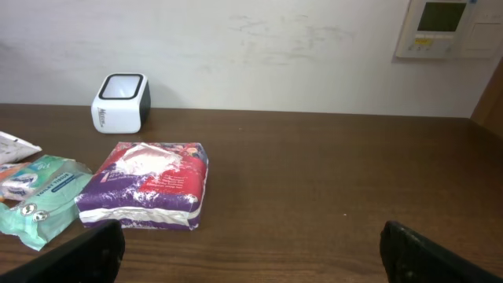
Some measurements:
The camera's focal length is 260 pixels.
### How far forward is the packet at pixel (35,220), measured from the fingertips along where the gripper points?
13.2 cm

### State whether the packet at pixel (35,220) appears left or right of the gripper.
left

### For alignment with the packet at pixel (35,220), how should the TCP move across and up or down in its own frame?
left 22.4 cm / down 11.5 cm

